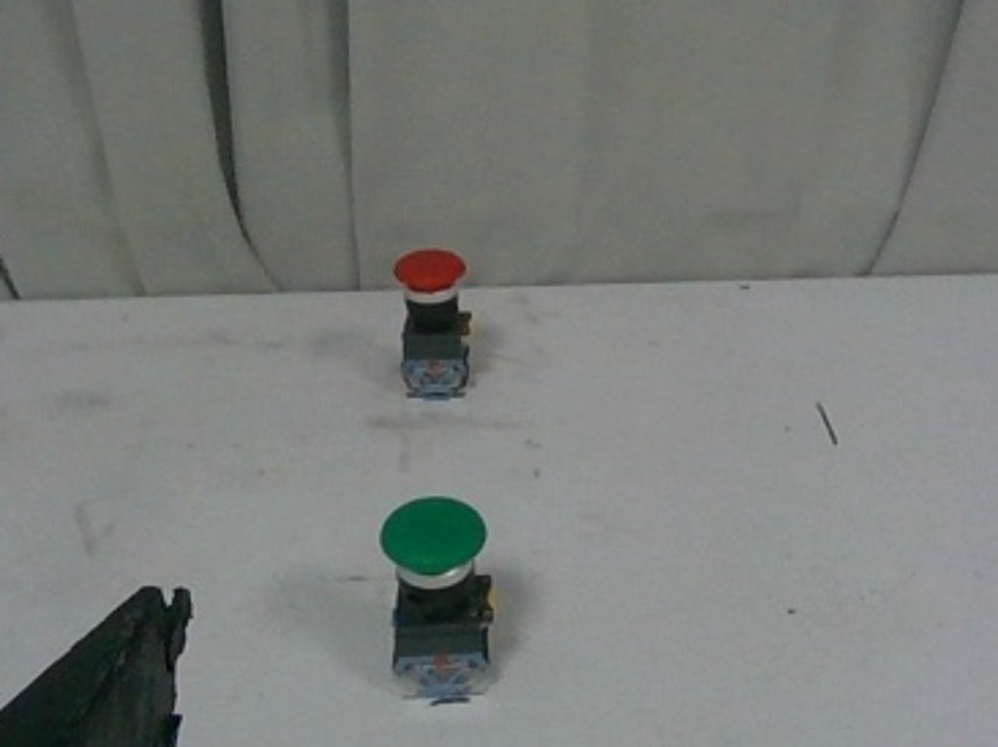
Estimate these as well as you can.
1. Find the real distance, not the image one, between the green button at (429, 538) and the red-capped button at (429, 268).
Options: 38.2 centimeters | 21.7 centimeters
21.7 centimeters
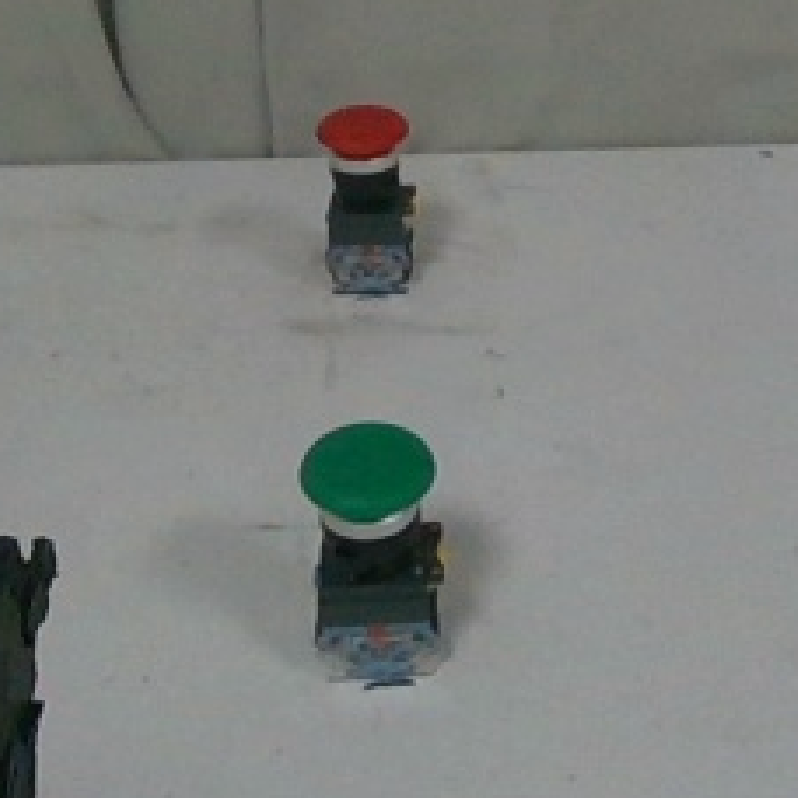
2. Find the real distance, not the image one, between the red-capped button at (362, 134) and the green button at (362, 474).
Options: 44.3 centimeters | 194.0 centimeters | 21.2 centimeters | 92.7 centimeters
21.2 centimeters
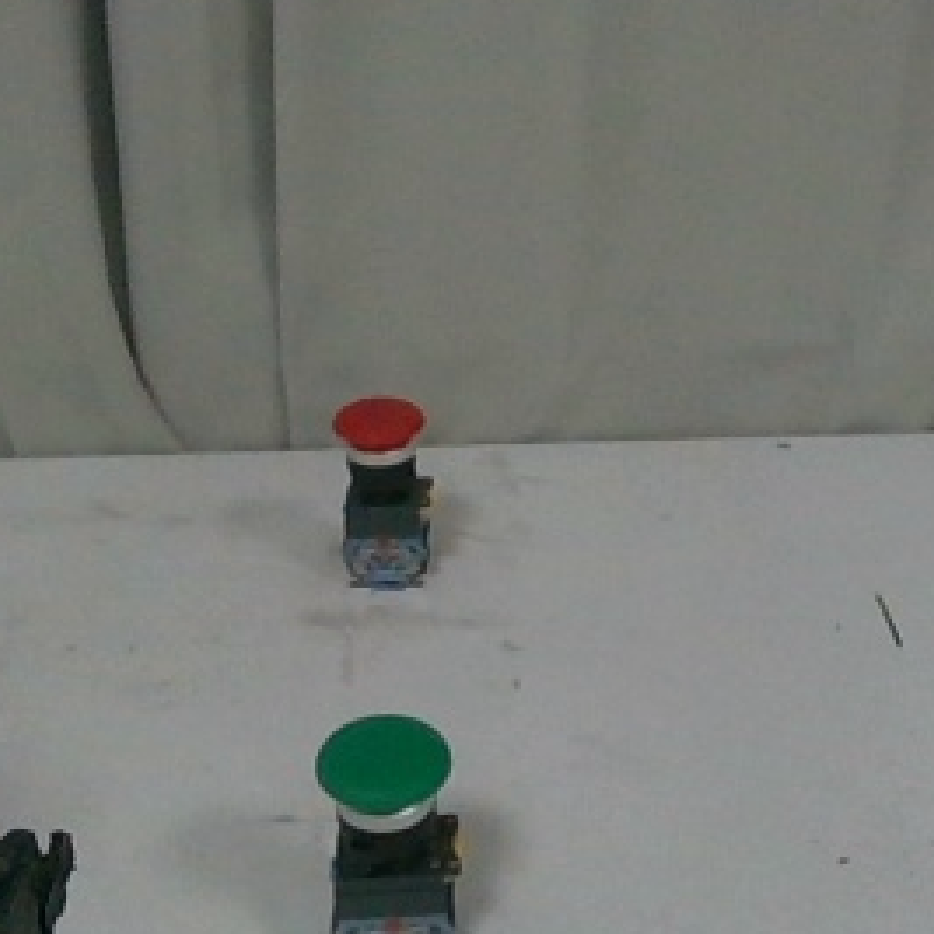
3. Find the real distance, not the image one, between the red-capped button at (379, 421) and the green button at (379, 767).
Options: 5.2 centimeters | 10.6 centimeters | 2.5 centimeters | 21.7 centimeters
21.7 centimeters
